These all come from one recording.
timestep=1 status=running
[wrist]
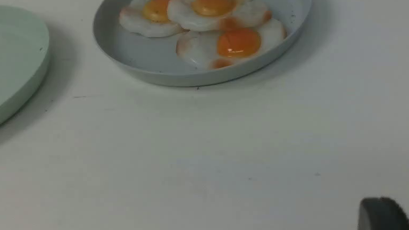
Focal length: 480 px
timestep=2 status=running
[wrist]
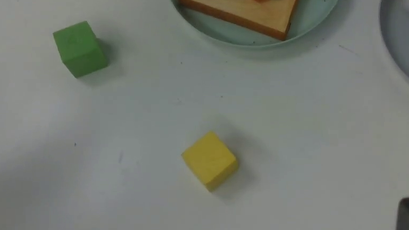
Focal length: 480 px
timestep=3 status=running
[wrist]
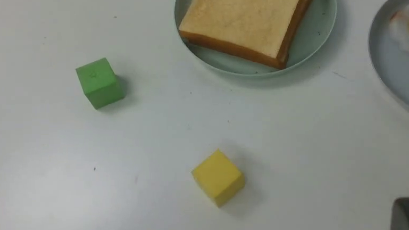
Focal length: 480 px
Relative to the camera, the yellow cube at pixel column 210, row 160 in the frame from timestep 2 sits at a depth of 42.9 cm.
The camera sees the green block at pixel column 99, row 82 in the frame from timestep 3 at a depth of 52.2 cm.
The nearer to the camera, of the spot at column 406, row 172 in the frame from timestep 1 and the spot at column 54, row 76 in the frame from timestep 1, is the spot at column 406, row 172 in the frame from timestep 1.
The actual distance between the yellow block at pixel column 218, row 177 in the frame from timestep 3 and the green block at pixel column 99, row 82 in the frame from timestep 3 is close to 16.7 cm.
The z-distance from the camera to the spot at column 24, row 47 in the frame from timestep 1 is 46.8 cm.
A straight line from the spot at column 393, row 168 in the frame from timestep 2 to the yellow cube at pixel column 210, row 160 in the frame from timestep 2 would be 17.9 cm long.
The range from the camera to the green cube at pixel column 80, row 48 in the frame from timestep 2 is 47.3 cm.
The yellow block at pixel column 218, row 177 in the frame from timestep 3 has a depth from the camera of 46.3 cm.
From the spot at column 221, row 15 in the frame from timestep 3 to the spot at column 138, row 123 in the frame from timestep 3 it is 15.5 cm.
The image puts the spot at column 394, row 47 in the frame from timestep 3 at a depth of 55.4 cm.
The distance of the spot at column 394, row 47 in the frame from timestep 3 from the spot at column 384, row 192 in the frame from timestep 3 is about 17.8 cm.
